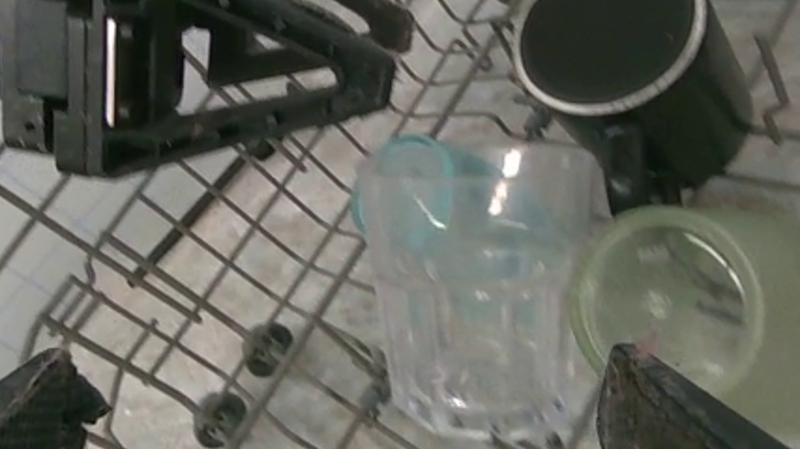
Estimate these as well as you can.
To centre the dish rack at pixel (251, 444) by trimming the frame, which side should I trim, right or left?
right

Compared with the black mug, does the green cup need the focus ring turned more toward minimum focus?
yes

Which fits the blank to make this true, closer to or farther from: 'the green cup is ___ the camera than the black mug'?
closer to

